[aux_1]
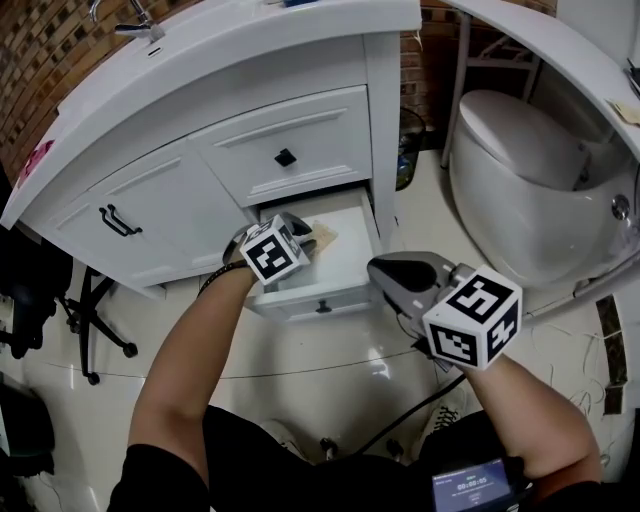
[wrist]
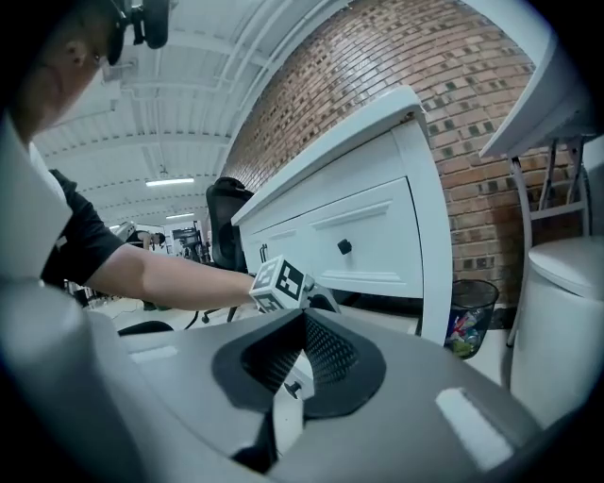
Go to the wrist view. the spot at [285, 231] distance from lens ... 50.1 cm
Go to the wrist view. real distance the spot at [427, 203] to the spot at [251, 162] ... 199.8 cm
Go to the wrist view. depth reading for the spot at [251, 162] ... 169.6 cm
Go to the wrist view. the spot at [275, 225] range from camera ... 55.1 cm
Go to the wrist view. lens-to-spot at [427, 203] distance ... 18.3 cm
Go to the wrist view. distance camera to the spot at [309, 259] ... 43.2 cm
